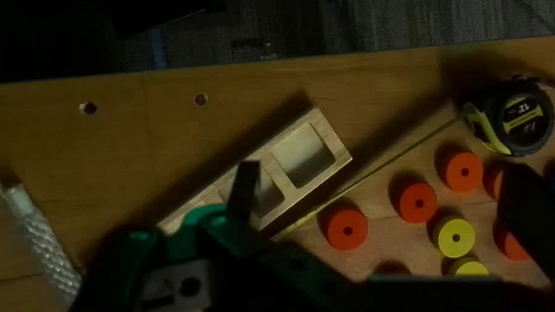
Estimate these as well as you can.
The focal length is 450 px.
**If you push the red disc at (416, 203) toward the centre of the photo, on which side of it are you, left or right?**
right

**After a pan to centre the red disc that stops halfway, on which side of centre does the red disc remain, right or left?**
right

